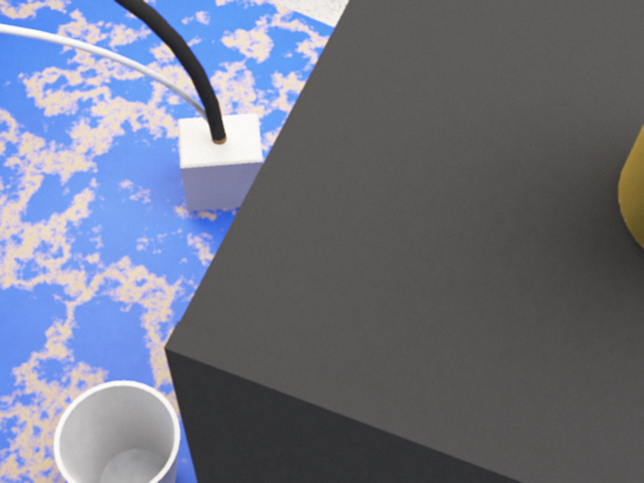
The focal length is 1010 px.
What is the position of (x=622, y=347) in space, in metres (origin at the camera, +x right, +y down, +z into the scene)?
(0.108, 0.038, 0.363)

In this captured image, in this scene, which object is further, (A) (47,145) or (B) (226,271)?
(A) (47,145)

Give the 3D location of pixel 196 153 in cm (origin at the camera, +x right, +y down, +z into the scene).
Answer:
(-10.8, -7.6, 87.3)

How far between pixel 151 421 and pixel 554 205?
1.479 feet

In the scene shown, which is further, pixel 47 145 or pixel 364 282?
pixel 47 145

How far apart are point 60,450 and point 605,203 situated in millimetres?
455

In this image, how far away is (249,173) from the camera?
0.885 meters

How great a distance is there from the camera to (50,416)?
2.685ft

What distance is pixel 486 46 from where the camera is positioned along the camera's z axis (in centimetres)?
43.9

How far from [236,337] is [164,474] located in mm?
365

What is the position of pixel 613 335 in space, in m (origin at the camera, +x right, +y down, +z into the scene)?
(0.105, 0.034, 0.366)

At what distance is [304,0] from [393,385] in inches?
66.24

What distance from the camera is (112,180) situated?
942 millimetres

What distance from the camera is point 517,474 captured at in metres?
0.337

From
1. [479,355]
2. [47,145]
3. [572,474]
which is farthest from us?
[47,145]

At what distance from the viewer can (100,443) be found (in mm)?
771

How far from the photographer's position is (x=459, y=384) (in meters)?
0.354

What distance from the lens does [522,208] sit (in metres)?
0.394

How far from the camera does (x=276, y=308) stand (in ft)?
1.209

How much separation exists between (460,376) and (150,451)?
49.6cm

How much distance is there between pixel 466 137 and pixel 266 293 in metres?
0.108

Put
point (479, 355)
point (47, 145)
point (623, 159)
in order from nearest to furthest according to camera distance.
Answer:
point (479, 355), point (623, 159), point (47, 145)
